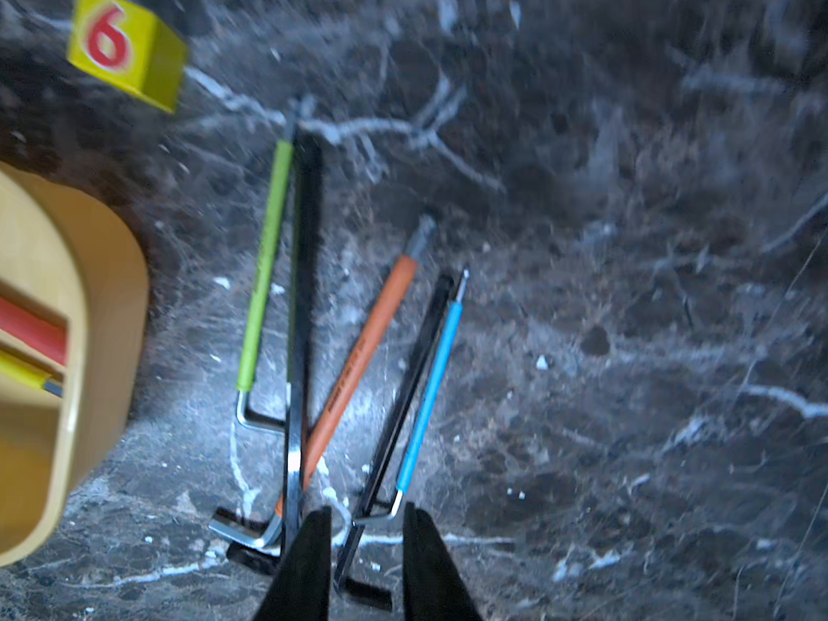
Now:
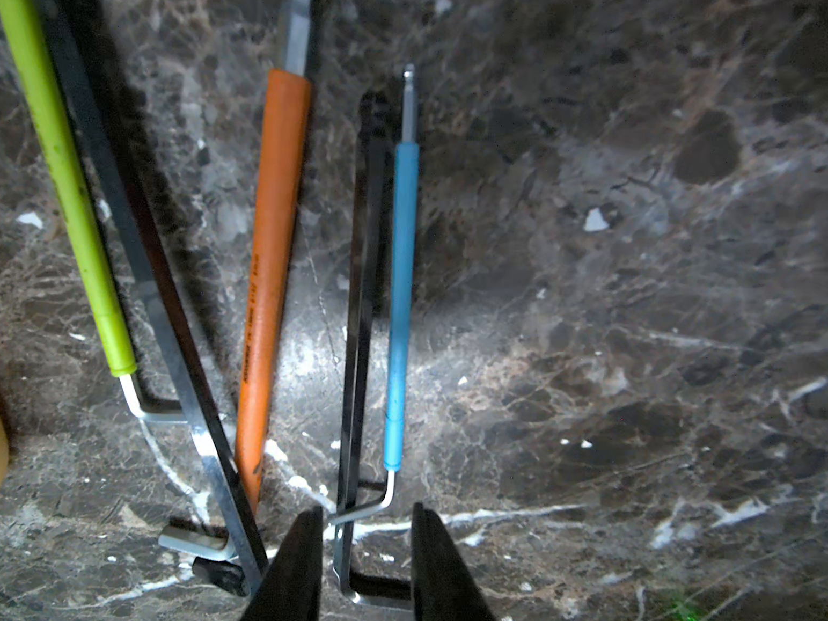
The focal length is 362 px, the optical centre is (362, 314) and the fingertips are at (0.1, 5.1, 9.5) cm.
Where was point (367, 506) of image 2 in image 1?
[377, 516]
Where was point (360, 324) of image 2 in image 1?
[409, 392]
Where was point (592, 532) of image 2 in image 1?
[517, 562]
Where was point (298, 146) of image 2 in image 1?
[403, 290]
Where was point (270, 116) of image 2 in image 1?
[396, 275]
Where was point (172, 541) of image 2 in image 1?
[219, 526]
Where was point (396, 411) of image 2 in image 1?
[414, 451]
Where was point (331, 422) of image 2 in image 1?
[367, 451]
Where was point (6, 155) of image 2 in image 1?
[226, 245]
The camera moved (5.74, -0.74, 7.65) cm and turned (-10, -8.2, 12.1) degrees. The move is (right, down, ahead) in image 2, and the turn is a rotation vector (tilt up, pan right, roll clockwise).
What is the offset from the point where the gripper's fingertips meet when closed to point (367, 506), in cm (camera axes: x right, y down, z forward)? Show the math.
In image 1: (377, 516)
Lens distortion: small
Without the rotation = (377, 516) rotated by (10, 8.2, -12.1) degrees = (460, 431)
Shift in x = 460 − 367 = 93 px
Pixels from centre = 460 − 362 = 98 px
Depth = (focal length × move right − pixels from centre × move ahead) / shift = (362 × 5.74 − 98 × 7.65) / 93 = (2077.88 − 749.7) / 93 = 1328.18 / 93 = 14.3 cm
Right of the camera ≈ 0.2 cm
Down from the camera ≈ 7.1 cm
From the fingertips = (right, down, depth) − fingertips = (0.2, 7.1, 14.3) − (0.1, 5.1, 9.5) = (0.1, 2.0, 4.8) cm
Is that point where the fingertips would close? no
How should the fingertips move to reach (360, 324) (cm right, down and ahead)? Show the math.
In image 1: (409, 392)
Lens distortion: small
Without the rotation = (409, 392) rotated by (10, 8.2, -12.1) degrees = (470, 312)
Shift in x = 470 − 360 = 110 px
Pixels from centre = 470 − 362 = 108 px
Depth = (focal length × move right − pixels from centre × move ahead) / shift = (362 × 5.74 − 108 × 7.65) / 110 = (2077.88 − 826.2) / 110 = 1251.68 / 110 = 11.4 cm
Right of the camera = (x − centre x) × depth / focal length = (360 − 362) × 11.4 / 362 = -0.1 cm
Down from the camera = (y − centre y) × depth / focal length = (324 − 314) × 11.4 / 362 = 0.3 cm
From the fingertips = (right, down, depth) − fingertips = (-0.1, 0.3, 11.4) − (0.1, 5.1, 9.5) = (-0.2, -4.8, 1.9) cm
Is that point where the fingertips would close? no
